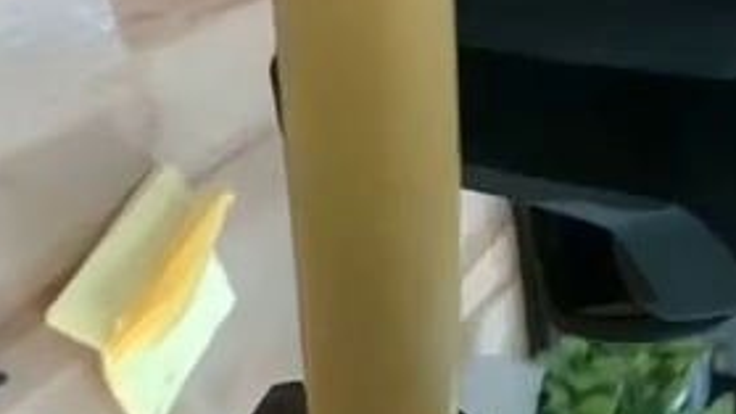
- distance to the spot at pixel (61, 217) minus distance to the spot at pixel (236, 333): -84 millimetres
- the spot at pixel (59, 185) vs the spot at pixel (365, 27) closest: The spot at pixel (365, 27)
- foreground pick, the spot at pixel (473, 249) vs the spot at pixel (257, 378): The spot at pixel (257, 378)
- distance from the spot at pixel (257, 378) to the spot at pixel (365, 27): 347 millimetres
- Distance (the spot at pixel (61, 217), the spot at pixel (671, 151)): 231 millimetres
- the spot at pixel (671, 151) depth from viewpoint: 118 millimetres
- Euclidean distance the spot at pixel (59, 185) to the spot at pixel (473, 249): 325 millimetres
